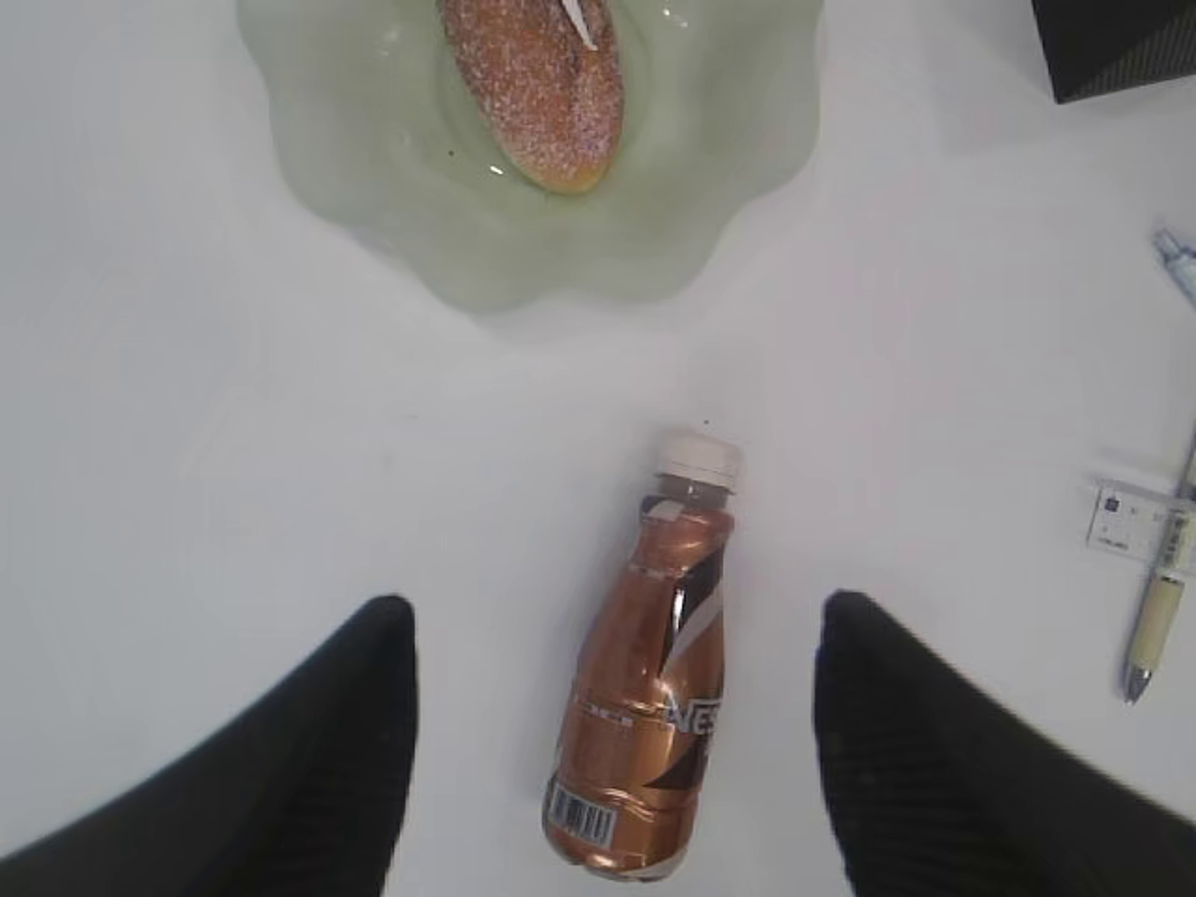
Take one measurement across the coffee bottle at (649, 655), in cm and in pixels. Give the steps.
Actual size ~ 5.4 cm
Edge pixels: (585, 641), (724, 672)
Apparent size = sqrt((724 - 585)**2 + (672 - 641)**2) = 142 px
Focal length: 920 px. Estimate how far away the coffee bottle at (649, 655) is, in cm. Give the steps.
Distance = focal length * actual size / apparent size = 920 * 5.4 / 142 = 35.0 cm
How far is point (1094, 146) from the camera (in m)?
0.399
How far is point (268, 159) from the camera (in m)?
0.393
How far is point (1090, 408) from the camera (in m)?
0.396
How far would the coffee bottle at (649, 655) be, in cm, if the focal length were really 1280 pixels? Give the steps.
Distance = focal length * actual size / apparent size = 1280 * 5.4 / 142 = 48.7 cm
